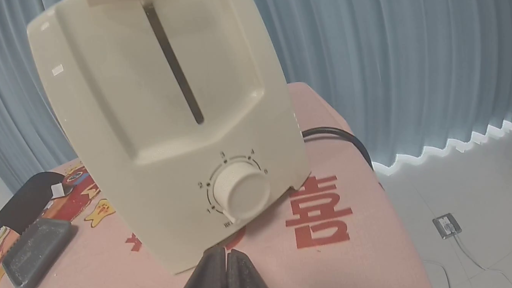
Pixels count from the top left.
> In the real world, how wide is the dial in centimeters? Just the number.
2.8
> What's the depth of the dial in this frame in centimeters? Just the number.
10.0
